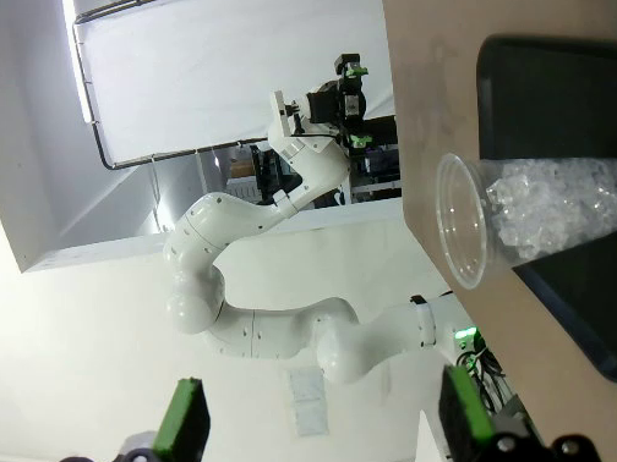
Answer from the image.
Prompt: What's the camera depth reading for the cup at (535, 215)?
Response: 26 cm

Prompt: Give the depth of the spot at (131, 377) relative to the camera.
Response: 227 cm

Prompt: If I'm looking through this camera, how far away is the spot at (572, 366)?
Response: 38 cm

Prompt: How much distance separates the camera from the spot at (231, 374)?
Response: 230 cm

Prompt: What's the distance to the spot at (154, 287) from the camera position?
Response: 208 cm

